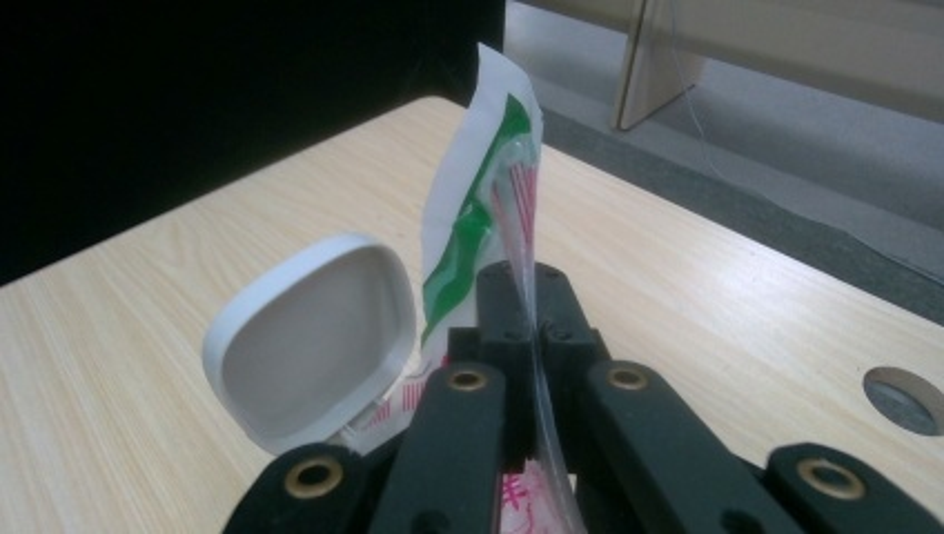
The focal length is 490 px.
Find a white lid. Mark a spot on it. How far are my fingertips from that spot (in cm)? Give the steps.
Where the fingertips would meet: pixel (509, 295), depth ≈ 11.2 cm
White lid: pixel (310, 337), depth ≈ 16.6 cm
Ahead = object depth - fingertip depth = 16.6 - 11.2 = 5.4 cm
Right of the fingertips ≈ -6.4 cm
Down from the fingertips ≈ 1.8 cm
Straight-line distance = sqrt(ahead^2 + right^2 + down^2) = sqrt(5.4^2 + (-6.4)^2 + 1.8^2) = 8.6 cm
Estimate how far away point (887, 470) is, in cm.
27.7
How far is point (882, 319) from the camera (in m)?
0.353
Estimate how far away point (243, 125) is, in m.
0.740
